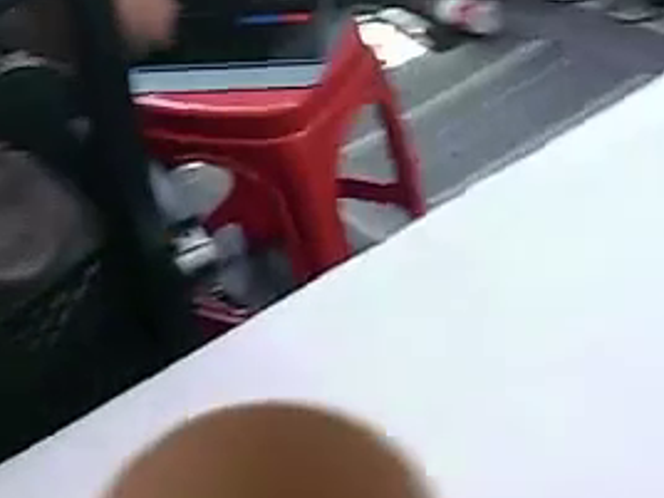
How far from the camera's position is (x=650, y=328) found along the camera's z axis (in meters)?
0.54

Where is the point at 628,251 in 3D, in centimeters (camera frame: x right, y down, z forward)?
(14.2, 0.3, 58.0)

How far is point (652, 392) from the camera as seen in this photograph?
505mm

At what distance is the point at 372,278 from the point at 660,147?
0.17 meters

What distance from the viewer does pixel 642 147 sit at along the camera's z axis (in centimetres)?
64.6

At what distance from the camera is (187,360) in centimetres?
57.2

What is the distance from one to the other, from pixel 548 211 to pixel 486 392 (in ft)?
0.44

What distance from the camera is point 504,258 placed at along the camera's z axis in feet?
1.94

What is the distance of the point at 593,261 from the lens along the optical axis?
0.58m

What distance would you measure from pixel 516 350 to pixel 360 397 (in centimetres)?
7.5

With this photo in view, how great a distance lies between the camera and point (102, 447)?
0.53 m

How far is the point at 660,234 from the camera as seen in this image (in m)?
0.59

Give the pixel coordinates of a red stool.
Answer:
[286, 135]

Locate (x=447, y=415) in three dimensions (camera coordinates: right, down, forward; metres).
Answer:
(0.052, 0.075, 0.513)
